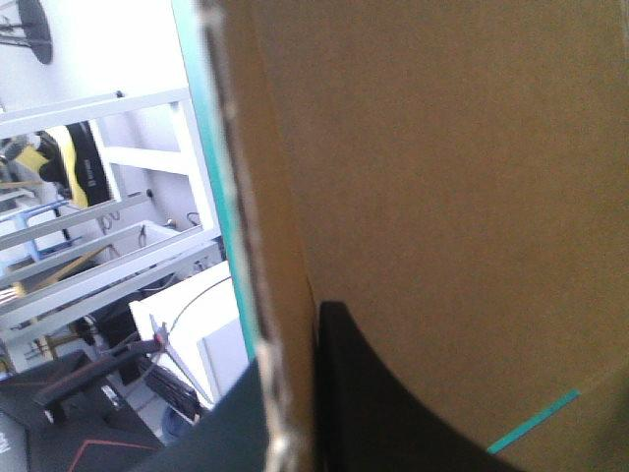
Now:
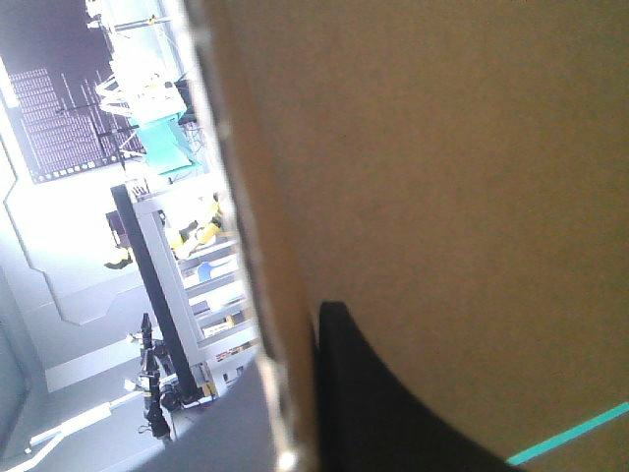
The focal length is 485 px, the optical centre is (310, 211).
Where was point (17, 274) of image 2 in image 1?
out of view
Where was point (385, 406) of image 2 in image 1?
on the gripper
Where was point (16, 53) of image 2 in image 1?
out of view
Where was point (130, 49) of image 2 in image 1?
out of view
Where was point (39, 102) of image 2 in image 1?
out of view
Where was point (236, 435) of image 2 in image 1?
on the gripper
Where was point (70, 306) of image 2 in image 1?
out of view
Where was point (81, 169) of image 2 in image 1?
out of view
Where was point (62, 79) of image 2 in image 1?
out of view
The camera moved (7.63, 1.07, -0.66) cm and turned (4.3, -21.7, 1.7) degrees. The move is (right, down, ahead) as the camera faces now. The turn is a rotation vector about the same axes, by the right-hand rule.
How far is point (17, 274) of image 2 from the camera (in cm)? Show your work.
Same point in image 1: out of view, so can't triangulate
Depth ≈ 412.8 cm
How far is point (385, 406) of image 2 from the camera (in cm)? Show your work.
Same point in image 1: it moves with the camera, so can't triangulate
Depth ≈ 7.4 cm
